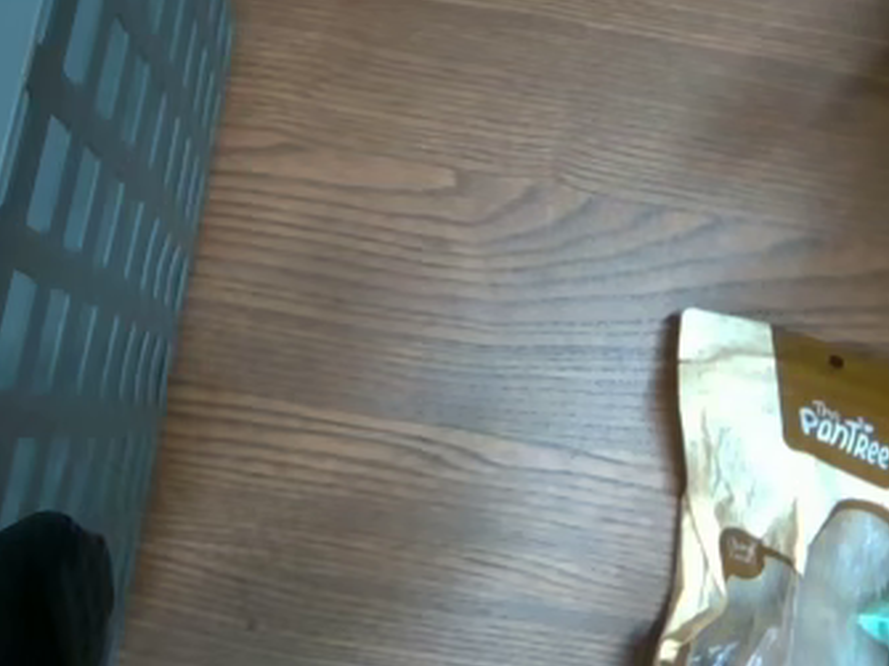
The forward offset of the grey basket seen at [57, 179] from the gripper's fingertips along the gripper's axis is 118 mm.
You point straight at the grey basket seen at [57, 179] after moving 106 mm to the left and 1 mm up.
